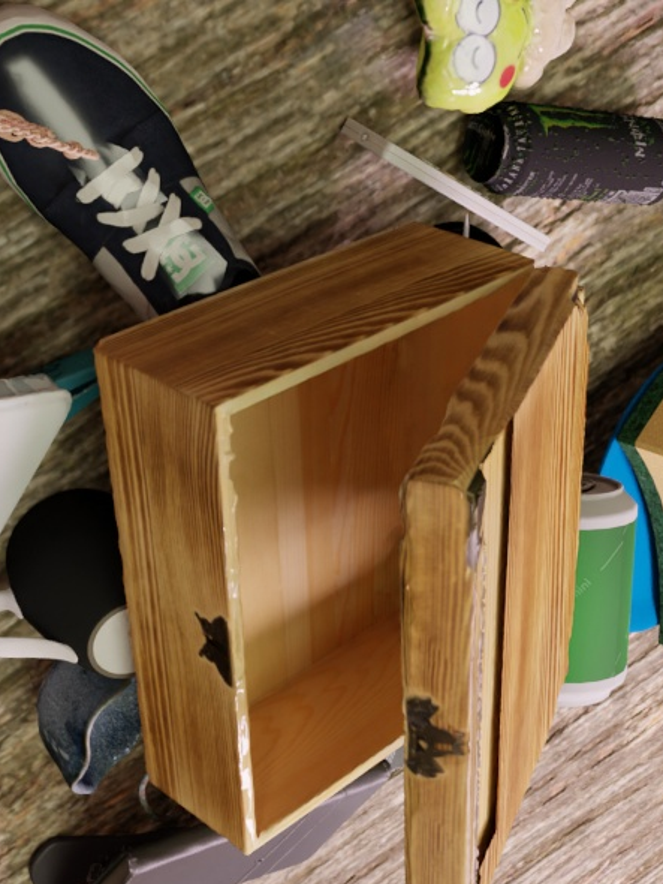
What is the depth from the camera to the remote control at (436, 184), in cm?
78.7
